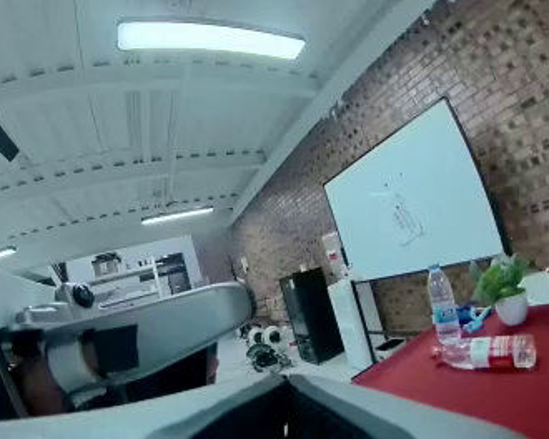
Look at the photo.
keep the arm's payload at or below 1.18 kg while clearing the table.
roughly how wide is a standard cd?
about 12 cm across
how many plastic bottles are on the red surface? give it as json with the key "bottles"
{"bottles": 2}
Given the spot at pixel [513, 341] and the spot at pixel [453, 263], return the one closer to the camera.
Pretty sure it's the spot at pixel [513, 341].
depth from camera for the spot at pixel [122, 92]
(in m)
It's about 2.01 m away.
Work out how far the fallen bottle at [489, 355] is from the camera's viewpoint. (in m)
0.36 m from the camera.
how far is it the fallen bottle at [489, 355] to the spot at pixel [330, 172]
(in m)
Close to 2.38 m.
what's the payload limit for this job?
the payload limit is 1.18 kg.
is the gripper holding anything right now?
nothing that can be seen
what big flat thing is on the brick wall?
a whiteboard is on the brick wall.
